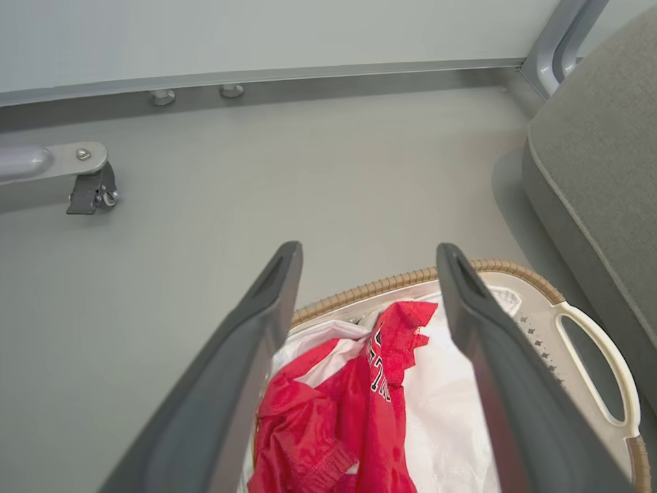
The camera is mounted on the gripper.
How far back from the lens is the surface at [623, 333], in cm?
35.6 cm.
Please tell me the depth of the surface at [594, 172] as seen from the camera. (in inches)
13.3 in.
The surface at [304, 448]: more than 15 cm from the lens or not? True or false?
True.
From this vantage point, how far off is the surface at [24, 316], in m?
0.391 m.
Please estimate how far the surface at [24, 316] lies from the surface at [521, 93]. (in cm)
89.2 cm.
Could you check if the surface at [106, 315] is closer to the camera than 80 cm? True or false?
True.
